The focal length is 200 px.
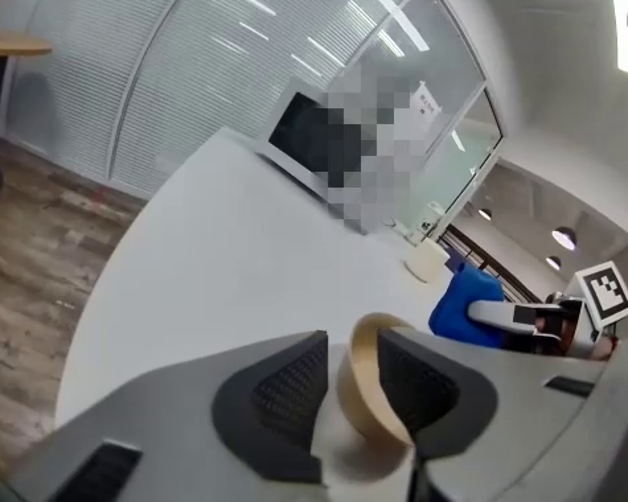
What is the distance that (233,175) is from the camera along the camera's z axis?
0.358 m

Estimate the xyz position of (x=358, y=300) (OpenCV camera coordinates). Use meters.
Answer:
(0.059, 0.067, 0.259)

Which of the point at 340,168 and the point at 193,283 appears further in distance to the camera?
the point at 340,168

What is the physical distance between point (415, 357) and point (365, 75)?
1528 millimetres

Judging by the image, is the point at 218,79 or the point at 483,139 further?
the point at 483,139

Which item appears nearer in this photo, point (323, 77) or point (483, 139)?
point (323, 77)

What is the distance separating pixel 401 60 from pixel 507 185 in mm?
3534

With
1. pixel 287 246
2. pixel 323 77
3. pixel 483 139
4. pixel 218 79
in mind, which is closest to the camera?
pixel 287 246

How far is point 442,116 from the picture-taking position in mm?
1305

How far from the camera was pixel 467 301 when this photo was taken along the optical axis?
18.8 centimetres

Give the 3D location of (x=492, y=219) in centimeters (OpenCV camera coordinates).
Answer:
(340.8, -54.1, 290.0)

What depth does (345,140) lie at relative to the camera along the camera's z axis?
0.441m

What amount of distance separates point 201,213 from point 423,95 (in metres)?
1.775

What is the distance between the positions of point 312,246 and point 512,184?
450.5 centimetres

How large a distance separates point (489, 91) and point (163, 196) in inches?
103.02

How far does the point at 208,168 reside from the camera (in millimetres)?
320

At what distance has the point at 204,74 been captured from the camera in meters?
0.798

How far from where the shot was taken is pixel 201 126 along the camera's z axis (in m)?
0.984

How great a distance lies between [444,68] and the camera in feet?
3.277

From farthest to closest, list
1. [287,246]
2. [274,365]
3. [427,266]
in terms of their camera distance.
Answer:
[427,266]
[287,246]
[274,365]

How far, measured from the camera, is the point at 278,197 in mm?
391

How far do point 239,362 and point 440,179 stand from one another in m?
2.438

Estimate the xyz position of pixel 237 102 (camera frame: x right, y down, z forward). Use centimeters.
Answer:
(-46.8, -83.6, 94.9)
